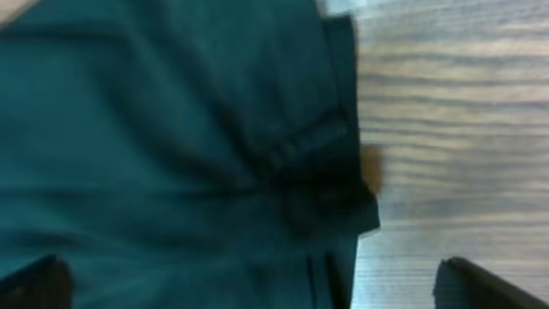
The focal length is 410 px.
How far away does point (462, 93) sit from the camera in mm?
168

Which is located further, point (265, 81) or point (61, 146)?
point (61, 146)

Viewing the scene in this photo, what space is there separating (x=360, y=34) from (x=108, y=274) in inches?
7.14

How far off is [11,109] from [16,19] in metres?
0.04

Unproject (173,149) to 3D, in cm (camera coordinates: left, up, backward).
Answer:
(4.9, 0.3, -19.2)

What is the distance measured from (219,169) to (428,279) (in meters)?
0.11

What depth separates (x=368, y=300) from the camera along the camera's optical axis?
0.21 m

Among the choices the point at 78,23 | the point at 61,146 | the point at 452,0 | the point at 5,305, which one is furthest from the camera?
the point at 61,146

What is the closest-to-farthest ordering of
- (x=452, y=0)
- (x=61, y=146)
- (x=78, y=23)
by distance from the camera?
1. (x=452, y=0)
2. (x=78, y=23)
3. (x=61, y=146)

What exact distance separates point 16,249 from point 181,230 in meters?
0.10

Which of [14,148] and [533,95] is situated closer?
[533,95]

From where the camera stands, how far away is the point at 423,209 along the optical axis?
0.622ft

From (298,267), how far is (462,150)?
0.304 feet

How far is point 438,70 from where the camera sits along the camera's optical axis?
166 millimetres

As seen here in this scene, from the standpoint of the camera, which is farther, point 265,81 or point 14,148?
point 14,148

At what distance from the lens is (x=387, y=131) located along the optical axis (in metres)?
0.18

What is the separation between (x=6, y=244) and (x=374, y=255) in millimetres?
203

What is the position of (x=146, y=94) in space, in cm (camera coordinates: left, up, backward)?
(5.9, 2.8, -18.4)

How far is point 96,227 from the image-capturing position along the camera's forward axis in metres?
0.21

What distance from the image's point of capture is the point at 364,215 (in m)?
0.18

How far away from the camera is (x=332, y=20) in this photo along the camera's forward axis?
0.540ft

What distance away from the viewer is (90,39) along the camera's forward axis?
0.18 metres

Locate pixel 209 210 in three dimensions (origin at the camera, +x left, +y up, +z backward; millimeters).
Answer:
(32, -28, -201)
